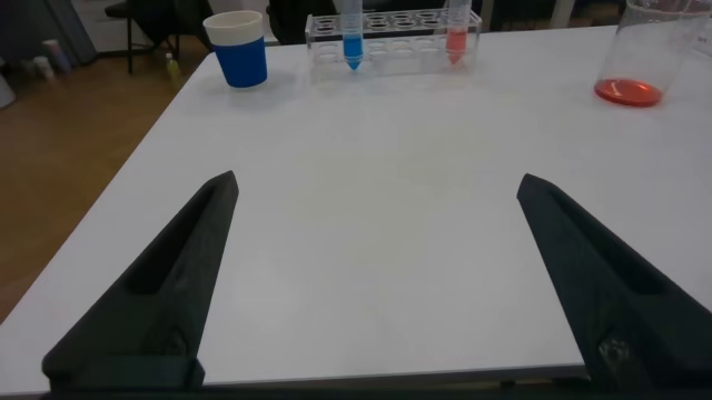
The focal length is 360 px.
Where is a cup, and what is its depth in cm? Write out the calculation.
Position in the image: (234, 28)
Edge pixels: (215, 51), (264, 47)
Apparent size = sqrt((264 - 215)^2 + (51 - 47)^2) = 49 px
Actual size: about 6.3 cm
Distance from the camera = focal length * actual size / apparent size = 360 * 6.3 / 49 = 46.3 cm
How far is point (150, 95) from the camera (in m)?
2.204
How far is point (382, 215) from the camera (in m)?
0.315
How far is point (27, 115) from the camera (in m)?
2.089
